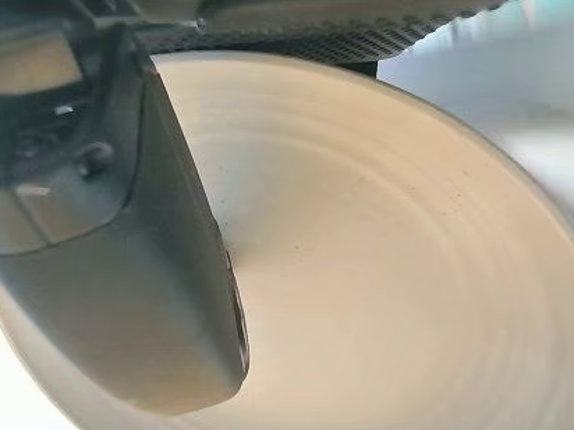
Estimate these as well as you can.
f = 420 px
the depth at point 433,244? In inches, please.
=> It's roughly 4.8 inches from the lens.
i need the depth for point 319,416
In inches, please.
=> That's 6.7 inches.
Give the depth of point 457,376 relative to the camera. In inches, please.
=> Estimated at 5.5 inches.
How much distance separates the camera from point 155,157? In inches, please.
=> Maybe 2.3 inches.
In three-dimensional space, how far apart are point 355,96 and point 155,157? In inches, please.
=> They're about 2.1 inches apart.
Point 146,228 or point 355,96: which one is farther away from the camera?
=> Point 355,96 is more distant.
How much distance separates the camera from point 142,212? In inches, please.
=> The depth is 2.3 inches.
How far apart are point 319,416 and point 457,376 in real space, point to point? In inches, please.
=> Somewhere around 2.3 inches.
